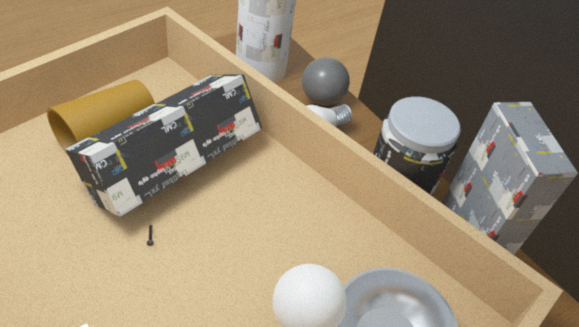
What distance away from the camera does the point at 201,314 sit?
1.742 ft

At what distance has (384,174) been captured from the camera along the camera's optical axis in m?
0.59

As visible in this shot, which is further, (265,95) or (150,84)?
(150,84)

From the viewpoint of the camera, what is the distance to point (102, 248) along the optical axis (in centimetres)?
56.7

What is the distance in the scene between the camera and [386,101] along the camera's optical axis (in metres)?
1.16

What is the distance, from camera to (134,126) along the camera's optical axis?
57.4 cm

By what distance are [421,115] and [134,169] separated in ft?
1.02

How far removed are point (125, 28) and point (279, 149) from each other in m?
0.26

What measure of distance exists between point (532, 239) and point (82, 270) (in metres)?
0.77

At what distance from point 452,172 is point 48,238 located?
773 mm

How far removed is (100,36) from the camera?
692 millimetres

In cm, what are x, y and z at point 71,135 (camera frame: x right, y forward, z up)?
(-26.3, 65.1, 3.4)

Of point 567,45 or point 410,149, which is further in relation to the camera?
point 567,45

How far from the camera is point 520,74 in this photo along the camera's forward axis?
2.847ft

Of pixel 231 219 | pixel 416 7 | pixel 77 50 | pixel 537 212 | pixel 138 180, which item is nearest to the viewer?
pixel 537 212

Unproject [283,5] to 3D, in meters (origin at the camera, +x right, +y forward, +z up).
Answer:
(-0.008, 0.693, 0.203)

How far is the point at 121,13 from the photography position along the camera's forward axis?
2433mm

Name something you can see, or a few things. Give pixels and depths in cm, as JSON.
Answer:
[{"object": "box", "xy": [510, 175], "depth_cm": 51.3}, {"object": "jar", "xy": [418, 140], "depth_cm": 56.0}, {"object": "ball", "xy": [309, 298], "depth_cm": 45.8}]
